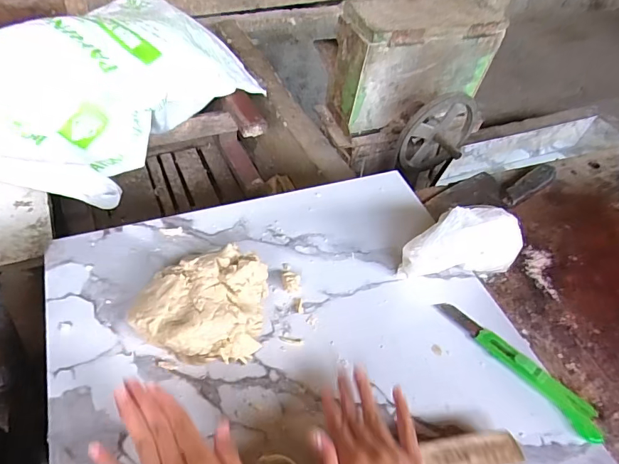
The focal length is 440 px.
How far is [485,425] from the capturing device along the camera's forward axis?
1.463 feet

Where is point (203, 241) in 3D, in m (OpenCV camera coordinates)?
(-0.135, 0.012, 0.548)

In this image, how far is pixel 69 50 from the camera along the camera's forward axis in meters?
0.830

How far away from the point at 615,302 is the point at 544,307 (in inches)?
3.63

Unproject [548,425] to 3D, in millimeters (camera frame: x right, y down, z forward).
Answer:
(239, 193, 444)

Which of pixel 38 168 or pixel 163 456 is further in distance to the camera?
pixel 38 168

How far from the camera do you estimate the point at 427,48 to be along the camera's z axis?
914 mm

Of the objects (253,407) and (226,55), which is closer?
(253,407)

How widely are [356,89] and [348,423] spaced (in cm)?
71.9

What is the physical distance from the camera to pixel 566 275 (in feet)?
1.950

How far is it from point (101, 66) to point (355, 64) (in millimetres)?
504

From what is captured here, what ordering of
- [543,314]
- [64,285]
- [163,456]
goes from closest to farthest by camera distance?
[163,456]
[64,285]
[543,314]

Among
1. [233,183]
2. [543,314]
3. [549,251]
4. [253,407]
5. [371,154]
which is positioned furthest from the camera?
[233,183]

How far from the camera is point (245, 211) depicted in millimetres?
589

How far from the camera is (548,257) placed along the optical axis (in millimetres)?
606

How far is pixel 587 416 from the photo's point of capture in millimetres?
449

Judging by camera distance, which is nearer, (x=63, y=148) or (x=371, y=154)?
(x=63, y=148)

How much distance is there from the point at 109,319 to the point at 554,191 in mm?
673

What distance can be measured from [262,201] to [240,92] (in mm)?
511

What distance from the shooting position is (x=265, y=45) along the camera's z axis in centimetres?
152.1

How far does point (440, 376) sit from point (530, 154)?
77.85 inches

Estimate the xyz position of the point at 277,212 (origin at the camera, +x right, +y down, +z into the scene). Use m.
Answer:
(-0.045, -0.026, 0.593)

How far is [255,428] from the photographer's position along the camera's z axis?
411 millimetres
